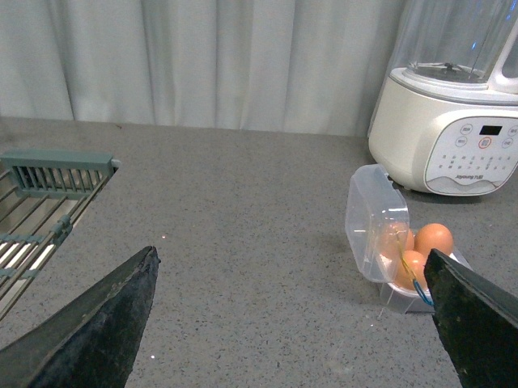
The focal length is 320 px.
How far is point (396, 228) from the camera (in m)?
0.297
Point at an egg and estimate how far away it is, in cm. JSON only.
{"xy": [435, 236], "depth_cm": 36.9}
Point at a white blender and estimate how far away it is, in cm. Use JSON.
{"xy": [443, 131], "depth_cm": 45.8}
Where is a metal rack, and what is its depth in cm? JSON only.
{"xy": [49, 186], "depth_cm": 61.2}
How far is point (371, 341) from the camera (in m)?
0.314
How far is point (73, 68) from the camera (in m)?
0.677
